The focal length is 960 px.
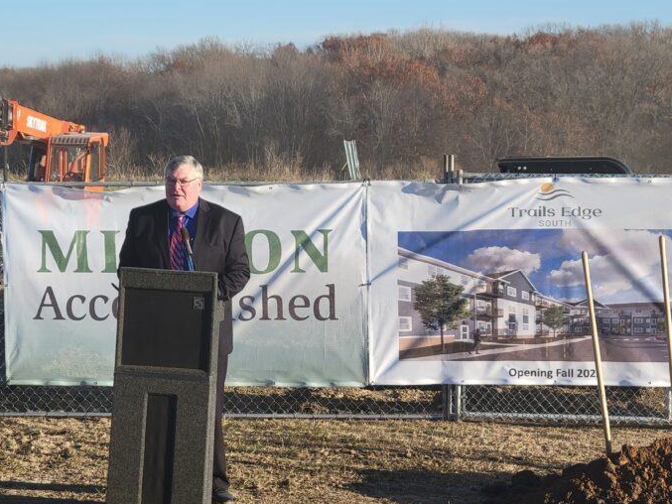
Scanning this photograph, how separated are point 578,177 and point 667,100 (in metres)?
49.6

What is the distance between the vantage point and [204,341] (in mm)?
5348

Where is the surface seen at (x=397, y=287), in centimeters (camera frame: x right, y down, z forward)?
(51, 29, 798)

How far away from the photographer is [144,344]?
5428 millimetres

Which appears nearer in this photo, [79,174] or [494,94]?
[79,174]

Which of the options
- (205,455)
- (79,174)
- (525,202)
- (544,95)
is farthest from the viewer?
(544,95)

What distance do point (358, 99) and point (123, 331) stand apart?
175ft

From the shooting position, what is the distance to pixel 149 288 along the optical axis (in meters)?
5.39

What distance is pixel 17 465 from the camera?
6850 millimetres

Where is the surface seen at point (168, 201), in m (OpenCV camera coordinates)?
(-0.99, -0.29, 5.68)

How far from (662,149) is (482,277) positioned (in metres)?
41.9

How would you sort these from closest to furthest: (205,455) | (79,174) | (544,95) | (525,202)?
(205,455) → (525,202) → (79,174) → (544,95)

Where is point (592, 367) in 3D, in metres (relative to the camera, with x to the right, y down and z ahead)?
(2.11, 0.95, 7.88)

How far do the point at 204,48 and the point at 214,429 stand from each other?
228 feet

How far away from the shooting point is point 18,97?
70648 mm

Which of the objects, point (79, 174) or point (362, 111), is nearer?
point (79, 174)

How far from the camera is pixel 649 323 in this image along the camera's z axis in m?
7.85

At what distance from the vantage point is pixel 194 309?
5.36 m

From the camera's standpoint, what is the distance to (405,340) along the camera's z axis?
7982mm

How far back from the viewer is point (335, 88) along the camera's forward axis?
5924 cm

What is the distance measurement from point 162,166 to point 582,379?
43086 millimetres

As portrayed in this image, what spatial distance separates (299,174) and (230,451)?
1427 inches
